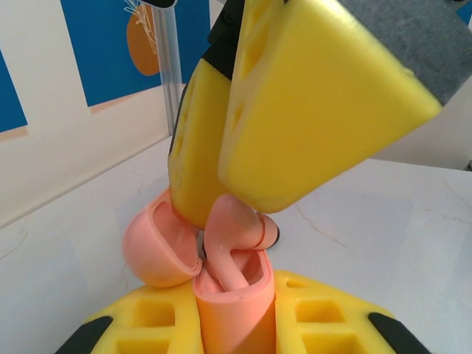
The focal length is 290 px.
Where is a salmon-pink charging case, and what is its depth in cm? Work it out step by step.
Position in the image: (159, 241)
Endpoints: (138, 214), (186, 280)
Apparent span = √((186 - 138)² + (280 - 214)²) = 82 px
True span ≈ 2.0 cm
Distance from the camera = focal length × true span / apparent span = 290 × 2.0 / 82 = 7.1 cm
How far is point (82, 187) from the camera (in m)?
0.546
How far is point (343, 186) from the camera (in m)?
0.524
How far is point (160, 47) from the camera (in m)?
0.754
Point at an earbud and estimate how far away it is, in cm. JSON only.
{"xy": [234, 226], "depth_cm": 8.0}
